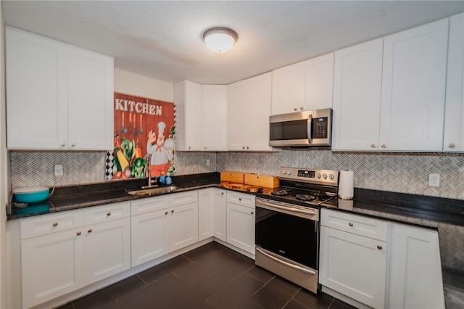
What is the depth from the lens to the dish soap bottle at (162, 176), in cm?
297.8
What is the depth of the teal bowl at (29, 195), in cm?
186.0
